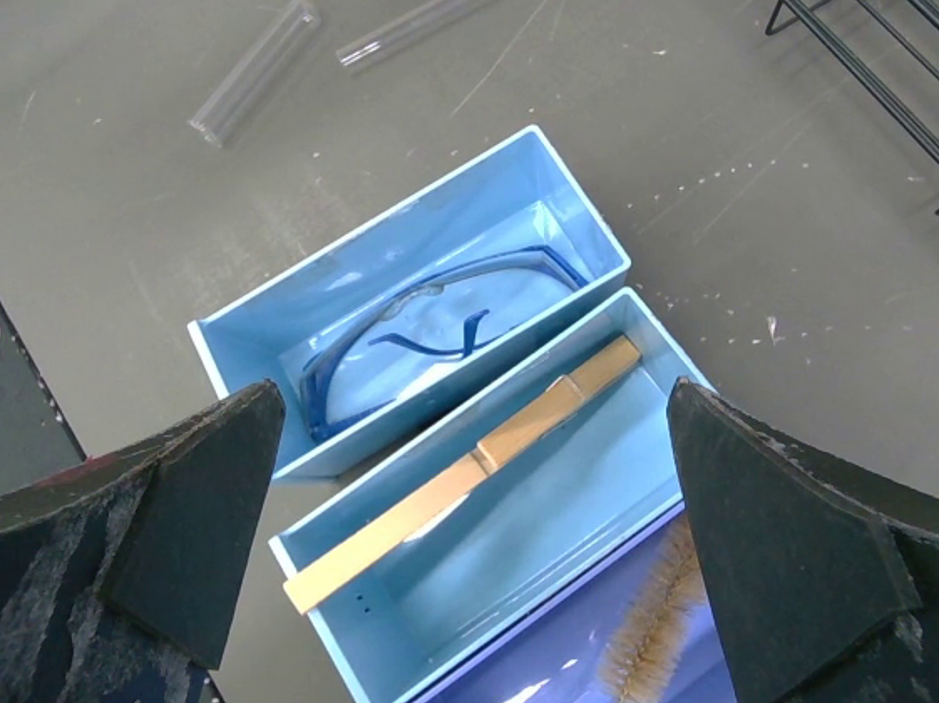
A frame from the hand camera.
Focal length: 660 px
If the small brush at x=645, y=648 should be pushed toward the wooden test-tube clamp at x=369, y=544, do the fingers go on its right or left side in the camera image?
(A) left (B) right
(B) right
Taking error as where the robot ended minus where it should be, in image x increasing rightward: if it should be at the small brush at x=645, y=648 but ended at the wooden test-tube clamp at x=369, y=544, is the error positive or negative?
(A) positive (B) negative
(B) negative
